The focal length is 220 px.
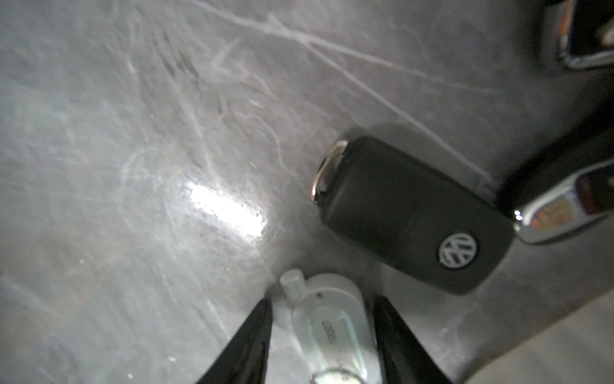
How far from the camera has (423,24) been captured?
0.066 metres

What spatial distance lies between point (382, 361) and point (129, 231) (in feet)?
0.356

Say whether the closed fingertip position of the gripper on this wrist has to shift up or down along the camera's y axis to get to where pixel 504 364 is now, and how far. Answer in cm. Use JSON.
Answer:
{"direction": "down", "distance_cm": 2.8}

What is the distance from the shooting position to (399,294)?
0.302 feet

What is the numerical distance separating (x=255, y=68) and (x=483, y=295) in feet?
0.404

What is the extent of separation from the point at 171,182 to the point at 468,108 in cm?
10.7

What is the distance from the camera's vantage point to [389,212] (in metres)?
0.067

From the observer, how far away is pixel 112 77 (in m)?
0.070

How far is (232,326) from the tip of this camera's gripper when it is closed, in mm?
38

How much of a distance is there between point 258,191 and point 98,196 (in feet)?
0.197

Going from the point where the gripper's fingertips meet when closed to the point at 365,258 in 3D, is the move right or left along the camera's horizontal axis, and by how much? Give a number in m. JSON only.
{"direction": "right", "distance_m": 0.020}

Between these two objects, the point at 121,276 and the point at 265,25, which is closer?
the point at 265,25

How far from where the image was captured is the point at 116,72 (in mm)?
69

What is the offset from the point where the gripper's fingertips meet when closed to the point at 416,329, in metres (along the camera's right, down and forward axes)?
(0.045, 0.009, 0.002)

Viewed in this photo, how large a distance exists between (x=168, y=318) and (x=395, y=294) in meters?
0.100

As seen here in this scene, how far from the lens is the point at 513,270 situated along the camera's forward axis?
89 millimetres

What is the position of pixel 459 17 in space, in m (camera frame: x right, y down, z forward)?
(0.044, -0.049, 0.066)

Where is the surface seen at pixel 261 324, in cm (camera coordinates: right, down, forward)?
(-2.0, 4.7, 7.9)

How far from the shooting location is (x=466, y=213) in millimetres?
69

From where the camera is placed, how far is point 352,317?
0.080 m

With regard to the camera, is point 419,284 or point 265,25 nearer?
point 265,25

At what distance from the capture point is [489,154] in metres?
0.077

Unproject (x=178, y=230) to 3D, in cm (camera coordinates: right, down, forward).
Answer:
(-5.3, 1.6, 8.4)

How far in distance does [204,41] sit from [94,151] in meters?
0.054
